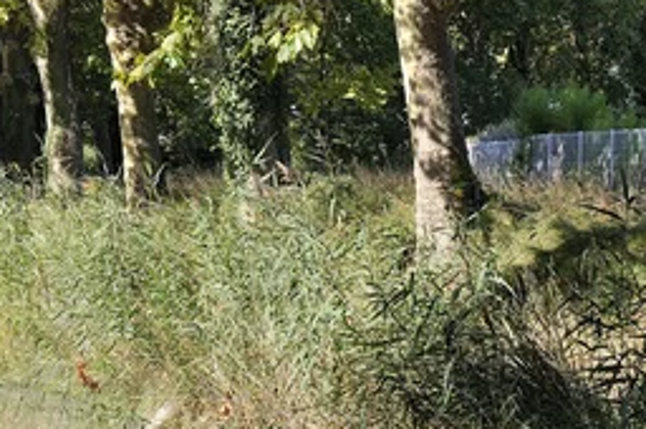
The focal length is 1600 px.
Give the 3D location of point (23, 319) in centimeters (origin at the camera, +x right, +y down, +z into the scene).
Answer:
(-297, 104, 1623)

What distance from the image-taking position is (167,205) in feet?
52.2

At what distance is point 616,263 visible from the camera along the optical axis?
449 inches

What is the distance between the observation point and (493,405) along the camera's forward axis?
29.6 feet

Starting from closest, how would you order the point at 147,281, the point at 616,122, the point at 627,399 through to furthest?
the point at 627,399
the point at 147,281
the point at 616,122

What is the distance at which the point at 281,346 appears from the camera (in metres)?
10.8

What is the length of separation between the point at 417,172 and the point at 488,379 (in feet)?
25.3

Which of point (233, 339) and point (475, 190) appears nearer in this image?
point (233, 339)

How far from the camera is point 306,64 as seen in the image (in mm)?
26574

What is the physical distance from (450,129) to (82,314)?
454cm

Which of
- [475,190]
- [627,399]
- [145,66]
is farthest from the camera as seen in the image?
[475,190]

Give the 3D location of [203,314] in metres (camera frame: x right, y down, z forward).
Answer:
(-0.93, 0.78, 12.66)

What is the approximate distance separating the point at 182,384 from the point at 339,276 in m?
2.37

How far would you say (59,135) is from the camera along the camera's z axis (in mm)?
25615

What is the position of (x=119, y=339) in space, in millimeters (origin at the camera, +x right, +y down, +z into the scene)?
(-1704, 1047, 13670)

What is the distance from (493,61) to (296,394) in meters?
39.0

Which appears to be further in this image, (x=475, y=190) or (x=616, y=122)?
(x=616, y=122)

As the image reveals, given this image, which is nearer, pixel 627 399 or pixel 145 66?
pixel 627 399

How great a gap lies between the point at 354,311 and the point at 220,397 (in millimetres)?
2067

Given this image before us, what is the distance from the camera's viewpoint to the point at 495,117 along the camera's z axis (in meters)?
46.6

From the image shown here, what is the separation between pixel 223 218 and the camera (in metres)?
13.4

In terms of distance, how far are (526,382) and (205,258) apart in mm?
4426

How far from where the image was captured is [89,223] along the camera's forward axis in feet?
51.1
